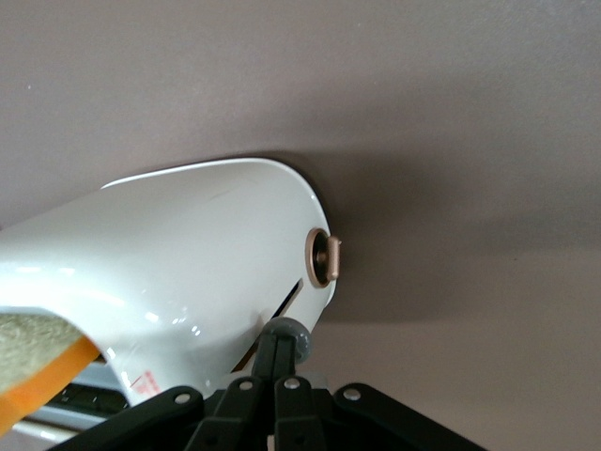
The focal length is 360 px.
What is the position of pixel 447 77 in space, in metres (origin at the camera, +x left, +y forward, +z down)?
(-0.082, 0.206, -0.086)

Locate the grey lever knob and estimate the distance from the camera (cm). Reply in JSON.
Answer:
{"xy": [301, 338], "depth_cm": 15.5}

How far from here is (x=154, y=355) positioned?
141 millimetres

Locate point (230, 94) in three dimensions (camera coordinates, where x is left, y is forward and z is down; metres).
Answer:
(0.053, 0.257, -0.094)

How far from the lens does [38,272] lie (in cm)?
15.1

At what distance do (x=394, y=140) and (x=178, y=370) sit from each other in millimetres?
178

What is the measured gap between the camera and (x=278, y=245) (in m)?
0.198

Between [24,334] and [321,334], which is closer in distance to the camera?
[24,334]

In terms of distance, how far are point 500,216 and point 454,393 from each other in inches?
6.19

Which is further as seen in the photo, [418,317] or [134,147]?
[134,147]

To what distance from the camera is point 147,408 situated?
98 mm

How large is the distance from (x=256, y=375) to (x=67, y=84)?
0.312m

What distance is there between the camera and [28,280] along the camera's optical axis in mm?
152

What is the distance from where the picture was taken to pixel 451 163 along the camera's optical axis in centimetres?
22.4

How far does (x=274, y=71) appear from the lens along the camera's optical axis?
0.240 metres

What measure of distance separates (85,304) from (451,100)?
0.213 metres

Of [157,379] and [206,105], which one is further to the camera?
[206,105]

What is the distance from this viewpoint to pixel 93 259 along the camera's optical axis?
14.5cm
